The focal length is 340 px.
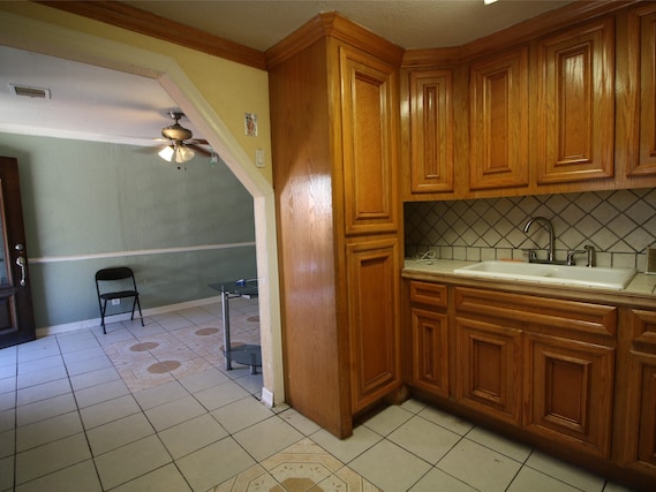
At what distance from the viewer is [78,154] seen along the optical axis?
165 inches

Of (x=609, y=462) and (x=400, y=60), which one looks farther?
(x=400, y=60)

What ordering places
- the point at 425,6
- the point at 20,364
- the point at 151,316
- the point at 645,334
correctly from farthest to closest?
the point at 151,316, the point at 20,364, the point at 425,6, the point at 645,334

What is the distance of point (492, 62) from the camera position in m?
1.97

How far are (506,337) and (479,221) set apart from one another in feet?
3.06

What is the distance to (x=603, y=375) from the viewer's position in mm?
1519

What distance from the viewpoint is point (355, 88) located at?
6.27 ft

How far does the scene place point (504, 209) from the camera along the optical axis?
7.61 feet

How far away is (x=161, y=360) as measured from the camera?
10.6 ft

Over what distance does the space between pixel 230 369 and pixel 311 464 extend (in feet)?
4.67

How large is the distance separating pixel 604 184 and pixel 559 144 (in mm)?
300

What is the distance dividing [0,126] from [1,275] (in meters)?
1.61

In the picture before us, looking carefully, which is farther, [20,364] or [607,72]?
[20,364]

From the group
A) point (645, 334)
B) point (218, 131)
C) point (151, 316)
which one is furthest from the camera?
point (151, 316)

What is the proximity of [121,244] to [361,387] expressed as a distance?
3.94m

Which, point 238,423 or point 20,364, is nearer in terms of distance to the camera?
point 238,423

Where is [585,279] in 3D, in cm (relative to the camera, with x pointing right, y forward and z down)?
(149, 194, 19)

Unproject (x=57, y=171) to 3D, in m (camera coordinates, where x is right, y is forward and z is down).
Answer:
(-3.17, 4.07, -0.88)

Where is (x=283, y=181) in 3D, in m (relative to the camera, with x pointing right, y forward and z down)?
(-0.28, 2.17, -0.41)

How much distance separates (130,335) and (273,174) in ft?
9.85

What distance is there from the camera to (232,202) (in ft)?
18.2

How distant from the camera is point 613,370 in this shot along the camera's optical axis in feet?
4.91

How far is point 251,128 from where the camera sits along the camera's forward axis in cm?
213
